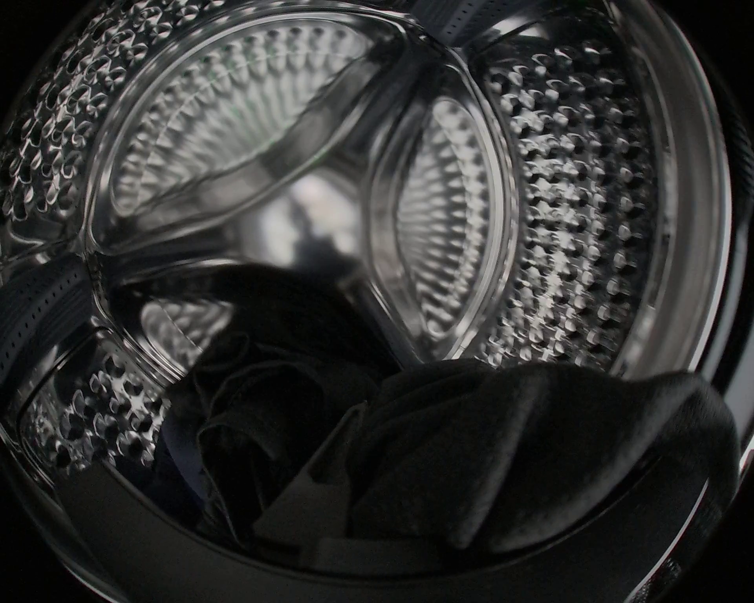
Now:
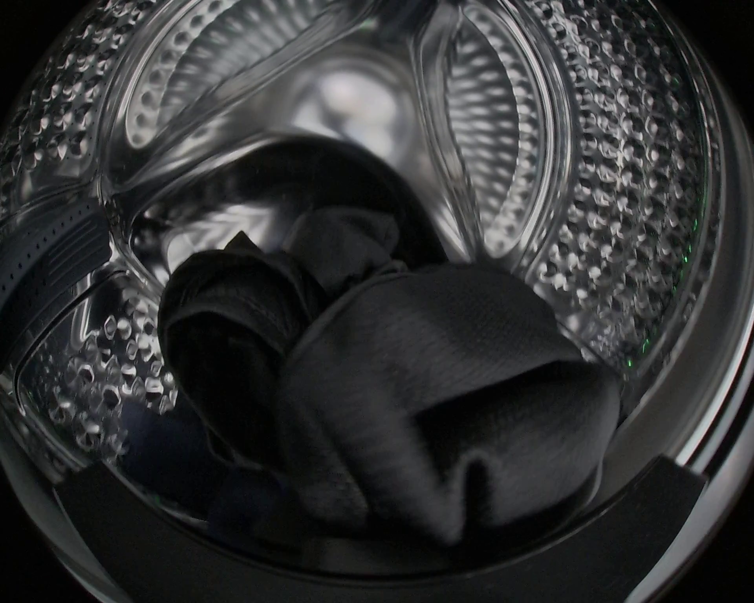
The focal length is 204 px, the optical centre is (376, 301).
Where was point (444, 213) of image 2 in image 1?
[386, 311]
